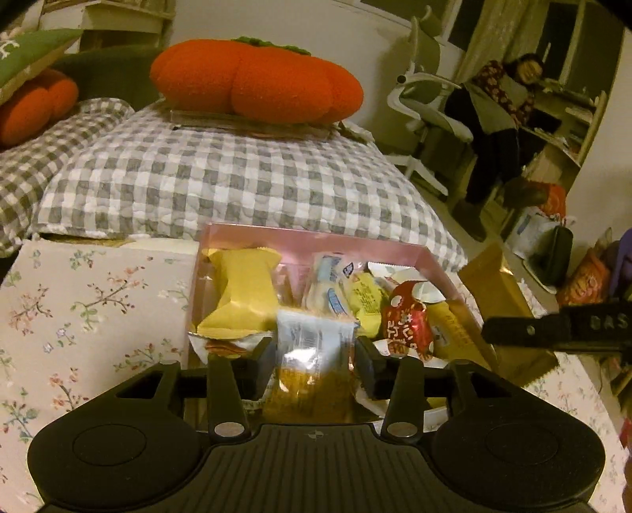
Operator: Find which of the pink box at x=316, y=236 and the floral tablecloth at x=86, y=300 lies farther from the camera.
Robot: The pink box
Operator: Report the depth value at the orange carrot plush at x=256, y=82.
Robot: About 30.5 centimeters
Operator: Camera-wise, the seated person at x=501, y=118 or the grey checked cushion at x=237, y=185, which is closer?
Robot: The grey checked cushion
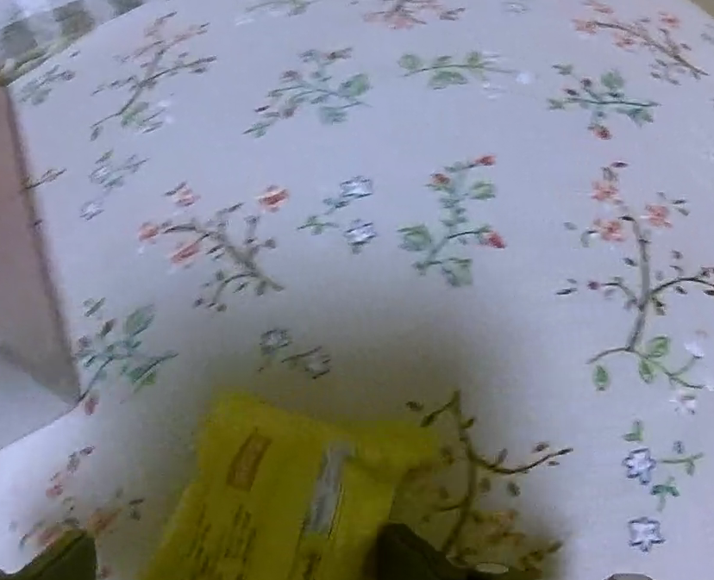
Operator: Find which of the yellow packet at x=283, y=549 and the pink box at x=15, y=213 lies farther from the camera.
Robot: The pink box
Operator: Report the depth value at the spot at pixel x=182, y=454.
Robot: About 17.3 centimeters
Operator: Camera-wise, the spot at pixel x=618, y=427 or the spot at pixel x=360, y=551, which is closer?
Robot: The spot at pixel x=360, y=551
